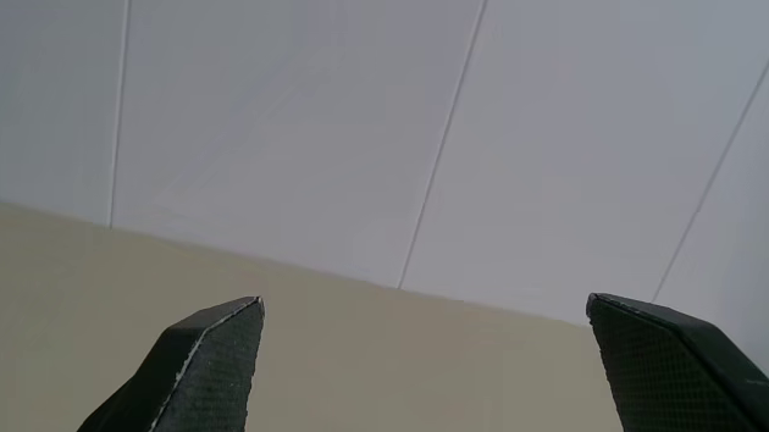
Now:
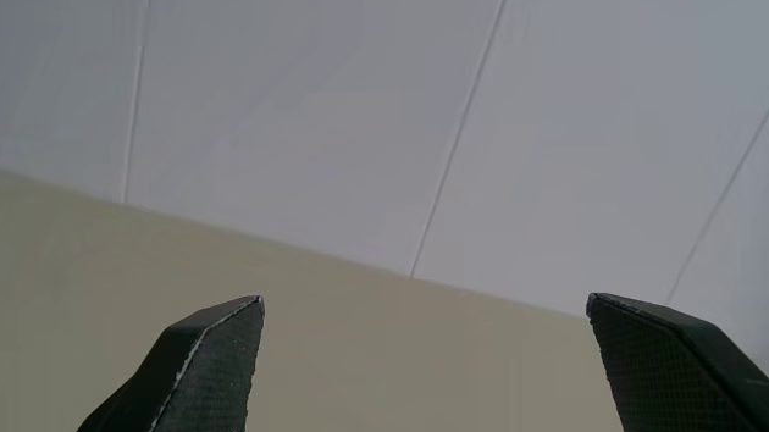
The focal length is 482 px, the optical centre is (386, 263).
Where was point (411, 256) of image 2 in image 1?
[400, 267]
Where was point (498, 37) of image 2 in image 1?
[476, 49]
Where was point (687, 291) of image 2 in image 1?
[672, 290]
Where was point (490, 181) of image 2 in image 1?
[474, 189]
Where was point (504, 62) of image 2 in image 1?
[483, 74]
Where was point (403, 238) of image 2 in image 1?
[391, 249]
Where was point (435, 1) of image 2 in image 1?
[413, 17]
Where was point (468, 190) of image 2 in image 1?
[453, 200]
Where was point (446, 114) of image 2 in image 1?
[428, 125]
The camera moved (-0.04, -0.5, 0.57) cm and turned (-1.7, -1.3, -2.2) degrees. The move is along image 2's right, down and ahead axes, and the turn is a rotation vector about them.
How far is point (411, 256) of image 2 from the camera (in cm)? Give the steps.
In image 1: (400, 267)
Lens distortion: small
Without the rotation = (400, 267) rotated by (1.7, 1.3, 2.2) degrees = (411, 253)
Disparity in y = 253 - 256 = -3 px, too small to triangulate
Estimated depth ≈ 69.6 cm
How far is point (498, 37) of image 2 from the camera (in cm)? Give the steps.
In image 1: (476, 49)
Lens distortion: small
Without the rotation = (476, 49) rotated by (1.7, 1.3, 2.2) degrees = (497, 34)
Disparity in y = 34 - 37 = -3 px, too small to triangulate
Estimated depth ≈ 58.1 cm
